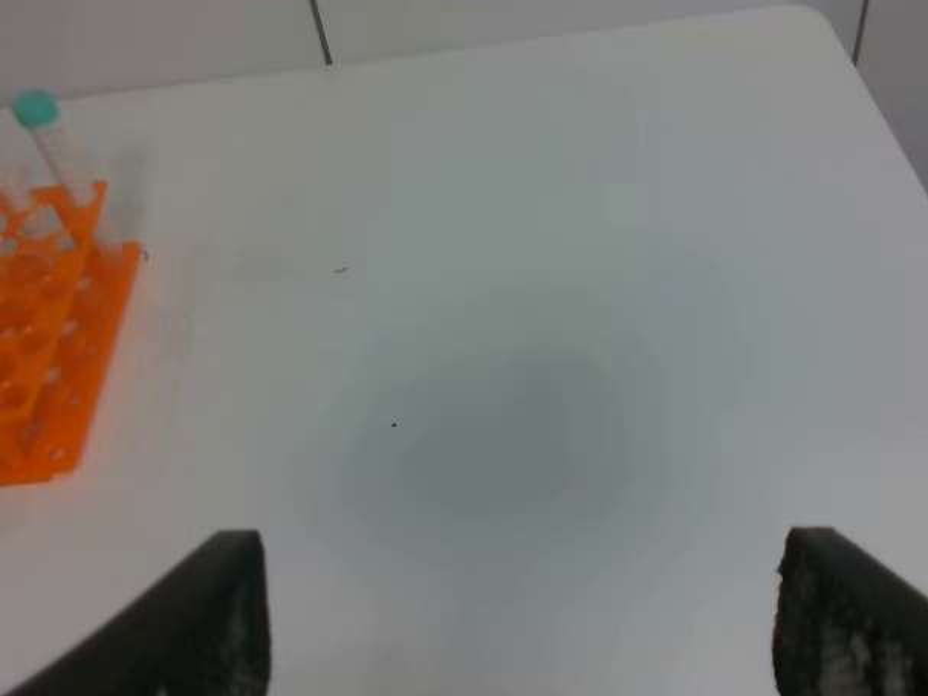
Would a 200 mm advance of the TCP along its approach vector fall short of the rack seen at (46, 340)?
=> Yes.
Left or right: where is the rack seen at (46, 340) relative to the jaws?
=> Pretty sure it's left.
